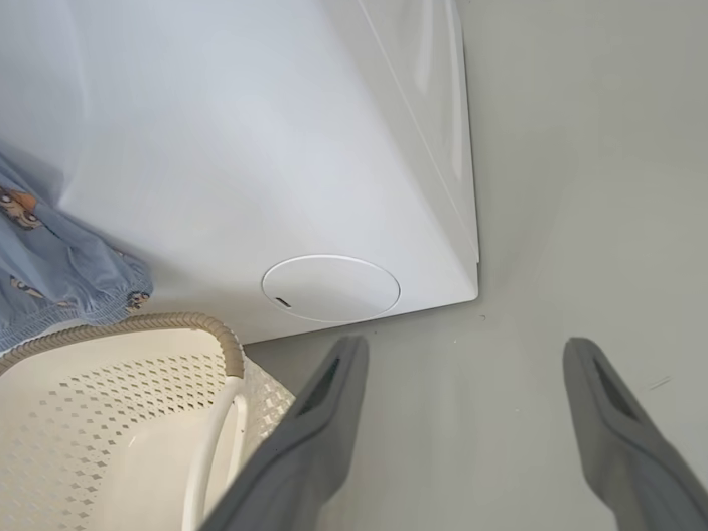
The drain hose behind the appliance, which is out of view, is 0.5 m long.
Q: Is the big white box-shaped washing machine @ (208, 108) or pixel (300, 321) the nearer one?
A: The big white box-shaped washing machine @ (208, 108).
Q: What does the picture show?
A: A robot gripper's two grey fingers point toward the lower part of a white appliance, with a laundry basket and some blue fabric on the left.
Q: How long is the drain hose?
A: The drain hose is 0.5 m long.
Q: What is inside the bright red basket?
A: The basket is cream, not red, and looks empty.
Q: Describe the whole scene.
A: A white appliance with a round cover near its bottom corner stands on a plain grey floor. A cream basket with a woven tan rim sits in front of it, and blue fabric with cartoon prints hangs above the basket. Two grey gripper fingers reach in from the bottom of the view.
